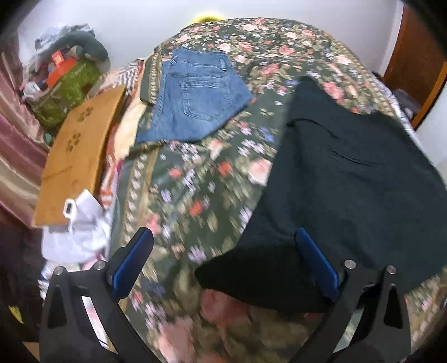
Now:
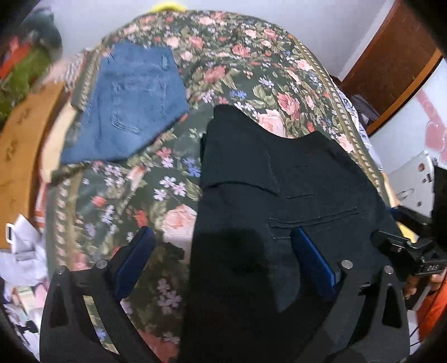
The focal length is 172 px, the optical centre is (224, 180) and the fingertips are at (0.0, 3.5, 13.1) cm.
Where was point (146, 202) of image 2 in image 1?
[231, 156]
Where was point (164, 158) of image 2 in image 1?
[243, 128]
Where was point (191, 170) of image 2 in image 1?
[266, 136]
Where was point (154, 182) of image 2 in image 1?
[237, 143]
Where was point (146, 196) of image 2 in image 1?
[231, 152]
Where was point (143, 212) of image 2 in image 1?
[228, 164]
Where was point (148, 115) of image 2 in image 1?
[216, 106]
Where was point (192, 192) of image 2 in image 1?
[269, 151]
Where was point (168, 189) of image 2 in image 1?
[248, 147]
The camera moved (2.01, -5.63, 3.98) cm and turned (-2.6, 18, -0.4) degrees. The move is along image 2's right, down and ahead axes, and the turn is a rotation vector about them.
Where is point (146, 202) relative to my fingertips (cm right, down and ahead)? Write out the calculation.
In image 1: (231, 156)
Lens distortion: small
Without the rotation = (231, 156) rotated by (2.6, -18, 0.4) degrees = (176, 147)
Disparity in y = 147 - 202 = -55 px
Pixels from centre = 147 - 180 = -33 px
Depth = (focal length * move down - pixels from centre * move ahead) / disparity = (172 * (-5.63) - (-33) * 3.98) / (-55) = (-968.36 - (-131.34)) / (-55) = -837.02 / (-55) = 15.2 cm
Right of the camera ~ -7.5 cm
Down from the camera ~ 2.1 cm
Offset = (right, down, depth) - fingertips = (-7.5, 2.1, 15.2) - (0.0, 3.5, 13.1) = (-7.5, -1.4, 2.1) cm
Would closing now pinch that exact spot? no
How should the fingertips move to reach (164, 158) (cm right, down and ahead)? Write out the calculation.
In image 1: (243, 128)
Lens distortion: small
Without the rotation = (243, 128) rotated by (2.6, -18, 0.4) degrees = (189, 118)
Disparity in y = 118 - 158 = -40 px
Pixels from centre = 118 - 180 = -62 px
Depth = (focal length * move down - pixels from centre * move ahead) / disparity = (172 * (-5.63) - (-62) * 3.98) / (-40) = (-968.36 - (-246.76)) / (-40) = -721.6 / (-40) = 18.0 cm
Right of the camera ~ -6.6 cm
Down from the camera ~ -2.4 cm
Offset = (right, down, depth) - fingertips = (-6.6, -2.4, 18.0) - (0.0, 3.5, 13.1) = (-6.6, -5.9, 4.9) cm
Would closing now pinch that exact spot? no
